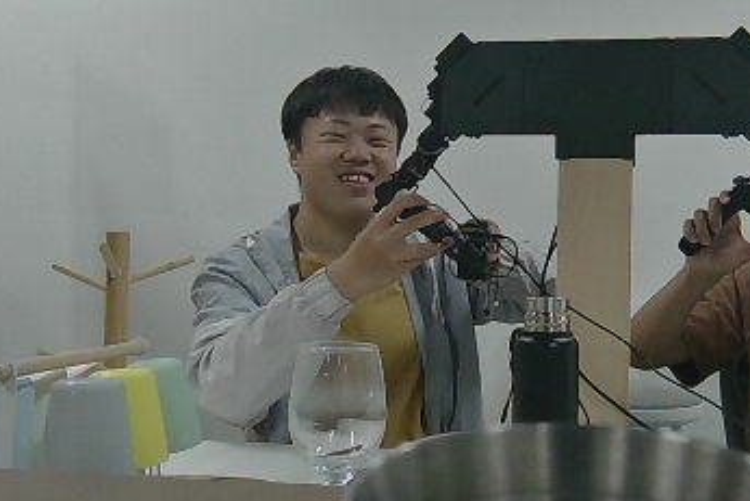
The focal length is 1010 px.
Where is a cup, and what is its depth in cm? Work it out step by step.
Pixel: (337, 410)
Opposite edges: (289, 412), (384, 412)
Apparent size = 384 - 289 = 95 px
True size ~ 7.3 cm
Depth = focal length * true size / apparent size = 1010 * 7.3 / 95 = 77.6 cm
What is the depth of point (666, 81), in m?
1.253
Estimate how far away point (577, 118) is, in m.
1.274
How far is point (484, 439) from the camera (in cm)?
33.1
